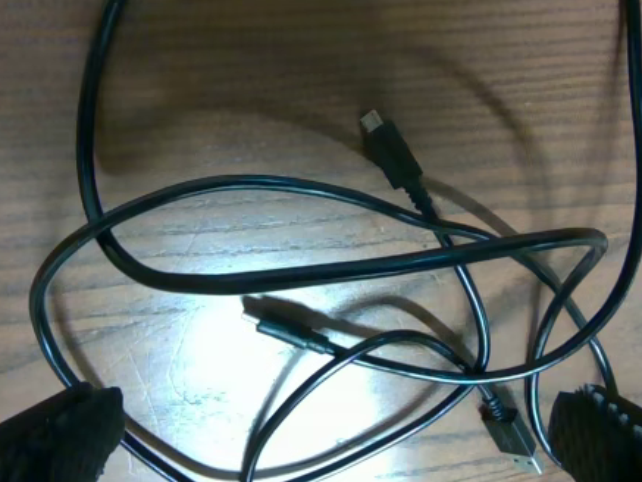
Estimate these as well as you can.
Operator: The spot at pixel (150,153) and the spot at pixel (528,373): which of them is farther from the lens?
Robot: the spot at pixel (528,373)
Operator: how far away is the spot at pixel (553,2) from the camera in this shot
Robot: 160 mm
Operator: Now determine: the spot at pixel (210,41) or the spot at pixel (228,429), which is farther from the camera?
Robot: the spot at pixel (228,429)
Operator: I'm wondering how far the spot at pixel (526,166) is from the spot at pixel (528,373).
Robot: 79 mm
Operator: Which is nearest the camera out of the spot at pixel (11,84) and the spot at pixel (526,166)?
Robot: the spot at pixel (11,84)
